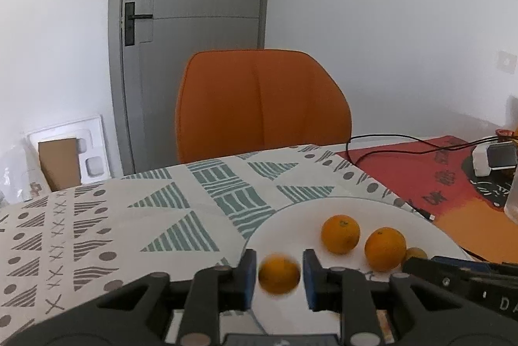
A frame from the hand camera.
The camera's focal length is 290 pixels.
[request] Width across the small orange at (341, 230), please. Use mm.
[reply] 37 mm
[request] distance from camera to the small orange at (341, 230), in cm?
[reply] 26.4 cm
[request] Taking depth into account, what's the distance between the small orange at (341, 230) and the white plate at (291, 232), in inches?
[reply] 1.8 in
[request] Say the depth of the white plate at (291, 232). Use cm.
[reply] 26.7 cm
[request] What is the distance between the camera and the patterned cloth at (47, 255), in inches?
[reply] 9.1 in
